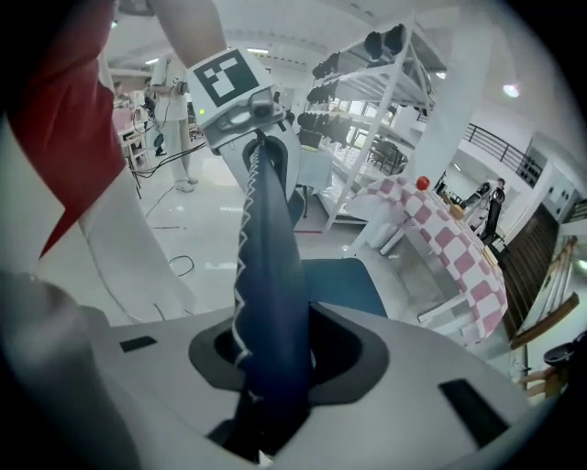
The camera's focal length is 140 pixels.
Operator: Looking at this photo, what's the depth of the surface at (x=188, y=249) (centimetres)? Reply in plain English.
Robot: The surface at (x=188, y=249) sits 87.0 centimetres from the camera.
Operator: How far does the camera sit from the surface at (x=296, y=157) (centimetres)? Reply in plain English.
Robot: The surface at (x=296, y=157) is at a depth of 16.4 centimetres.
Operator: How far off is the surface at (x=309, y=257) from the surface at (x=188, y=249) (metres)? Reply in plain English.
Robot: The surface at (x=309, y=257) lies at a distance from the surface at (x=188, y=249) of about 0.925 metres.
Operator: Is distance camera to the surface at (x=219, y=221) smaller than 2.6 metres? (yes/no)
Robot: yes
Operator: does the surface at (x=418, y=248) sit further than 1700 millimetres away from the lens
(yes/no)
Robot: no
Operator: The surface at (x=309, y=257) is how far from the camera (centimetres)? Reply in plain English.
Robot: In this image, the depth of the surface at (x=309, y=257) is roughly 108.2 centimetres.
